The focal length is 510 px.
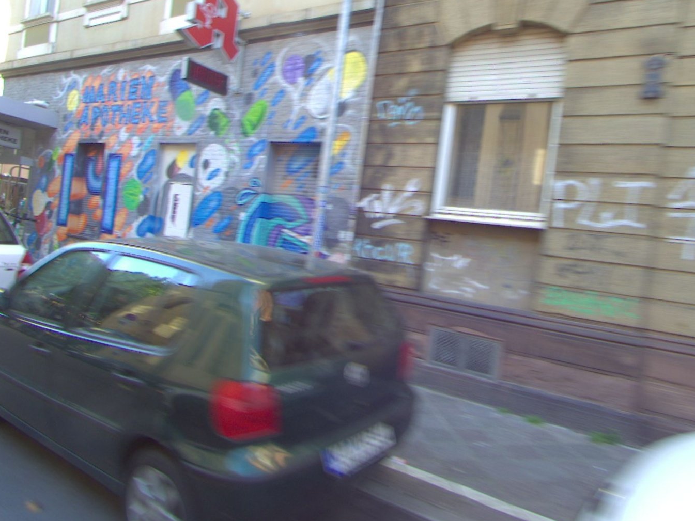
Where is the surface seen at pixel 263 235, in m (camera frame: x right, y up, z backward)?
(-1.19, 0.35, -7.55)

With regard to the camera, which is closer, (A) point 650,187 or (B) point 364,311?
(B) point 364,311

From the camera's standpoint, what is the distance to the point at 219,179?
26.4 ft

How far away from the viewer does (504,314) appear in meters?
5.07

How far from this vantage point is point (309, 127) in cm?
699

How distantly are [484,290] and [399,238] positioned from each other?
1143 mm

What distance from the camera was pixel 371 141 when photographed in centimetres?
617

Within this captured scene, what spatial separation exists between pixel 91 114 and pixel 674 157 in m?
10.0

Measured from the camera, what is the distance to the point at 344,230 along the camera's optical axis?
653 centimetres

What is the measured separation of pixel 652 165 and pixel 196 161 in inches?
257

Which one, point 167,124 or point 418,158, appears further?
point 167,124

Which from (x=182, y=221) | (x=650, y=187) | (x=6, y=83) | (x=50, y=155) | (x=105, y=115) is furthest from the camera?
(x=6, y=83)

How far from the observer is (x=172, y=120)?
8.79 metres

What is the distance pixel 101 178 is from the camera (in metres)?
10.4

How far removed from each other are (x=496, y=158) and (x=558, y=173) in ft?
3.81

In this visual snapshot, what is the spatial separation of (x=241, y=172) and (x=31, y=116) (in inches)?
224

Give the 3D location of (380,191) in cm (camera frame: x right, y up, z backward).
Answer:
(40, 79, -607)

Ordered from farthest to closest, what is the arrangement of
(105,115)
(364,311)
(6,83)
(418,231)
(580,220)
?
(6,83) → (105,115) → (418,231) → (580,220) → (364,311)

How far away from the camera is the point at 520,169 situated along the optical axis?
5700 millimetres

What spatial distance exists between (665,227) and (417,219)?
8.28 ft

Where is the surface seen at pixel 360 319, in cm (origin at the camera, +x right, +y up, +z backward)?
(8, -34, -312)

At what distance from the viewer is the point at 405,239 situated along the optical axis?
19.1 feet
